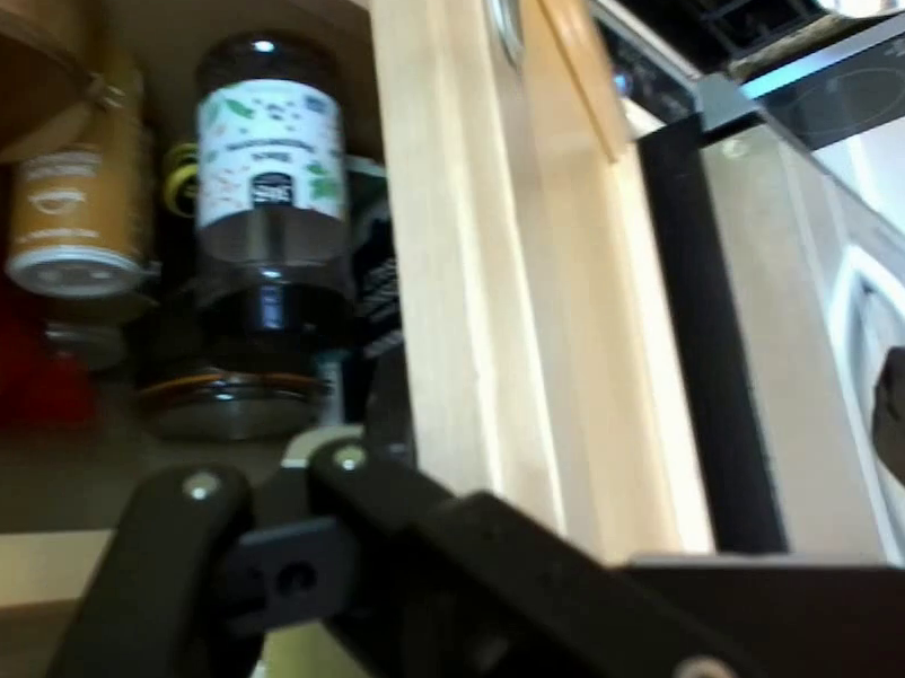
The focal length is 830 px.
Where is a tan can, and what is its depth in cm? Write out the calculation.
Location: (85, 185)
Edge pixels: (16, 167), (151, 177)
Span in pixels = sqrt((151 - 16)**2 + (177 - 167)**2) = 135 px
Real span ~ 5.6 cm
Distance from the camera = focal length * real span / span in pixels = 830 * 5.6 / 135 = 34.4 cm
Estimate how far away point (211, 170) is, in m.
0.359
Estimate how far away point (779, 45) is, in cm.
95.6
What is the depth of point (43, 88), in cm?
29.9
